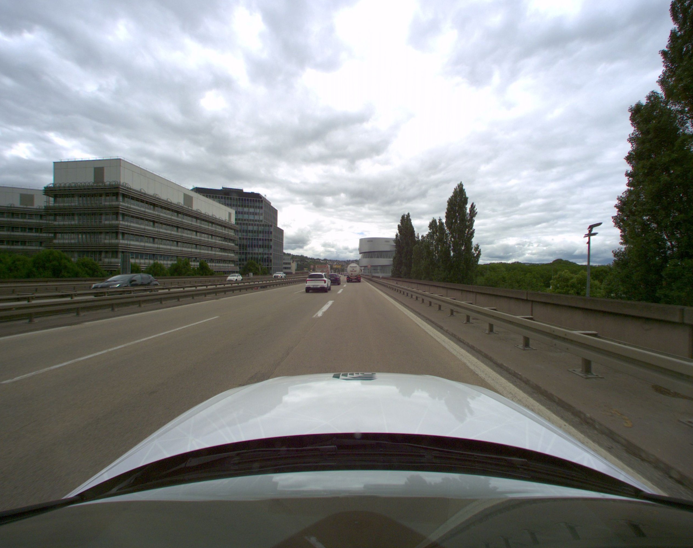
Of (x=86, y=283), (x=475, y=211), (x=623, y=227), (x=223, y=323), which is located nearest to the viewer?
(x=223, y=323)

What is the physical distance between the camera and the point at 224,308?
1238cm

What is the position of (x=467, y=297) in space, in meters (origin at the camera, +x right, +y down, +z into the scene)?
(4.67, 0.88, 10.09)

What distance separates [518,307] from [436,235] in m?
46.0

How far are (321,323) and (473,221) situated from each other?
37778 mm

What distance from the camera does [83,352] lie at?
5360 millimetres

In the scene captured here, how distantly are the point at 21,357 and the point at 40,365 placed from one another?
1.09m

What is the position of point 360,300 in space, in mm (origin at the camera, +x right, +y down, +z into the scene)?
(884, 1505, 15316)

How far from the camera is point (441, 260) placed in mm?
40152

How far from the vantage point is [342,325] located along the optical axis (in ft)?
25.9

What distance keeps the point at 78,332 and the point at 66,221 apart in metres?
81.5

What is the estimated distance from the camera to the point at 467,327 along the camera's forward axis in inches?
274

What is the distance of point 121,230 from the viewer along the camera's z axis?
195ft

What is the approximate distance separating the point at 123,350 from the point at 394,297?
13348 millimetres

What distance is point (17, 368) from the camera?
4.48 m

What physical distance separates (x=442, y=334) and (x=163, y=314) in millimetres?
10659

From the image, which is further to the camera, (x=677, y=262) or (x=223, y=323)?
(x=677, y=262)

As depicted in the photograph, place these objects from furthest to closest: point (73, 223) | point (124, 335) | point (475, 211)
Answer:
point (73, 223), point (475, 211), point (124, 335)

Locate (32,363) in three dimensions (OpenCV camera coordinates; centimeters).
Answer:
(-552, 155, 476)

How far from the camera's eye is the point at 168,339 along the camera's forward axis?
21.2 ft

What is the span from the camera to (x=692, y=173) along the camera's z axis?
10165mm

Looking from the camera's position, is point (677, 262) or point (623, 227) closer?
point (677, 262)

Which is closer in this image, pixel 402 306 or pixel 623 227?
pixel 402 306
